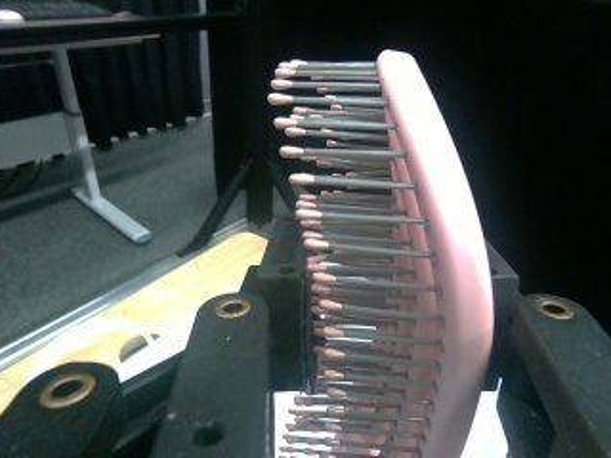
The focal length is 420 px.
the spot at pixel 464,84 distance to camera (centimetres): 94
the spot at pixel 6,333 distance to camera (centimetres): 125
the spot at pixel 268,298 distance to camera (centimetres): 8
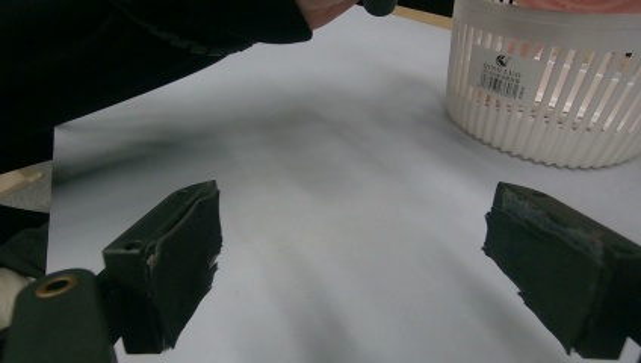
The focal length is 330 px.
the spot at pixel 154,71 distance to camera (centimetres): 23
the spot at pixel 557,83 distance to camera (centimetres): 19
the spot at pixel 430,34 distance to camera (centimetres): 46
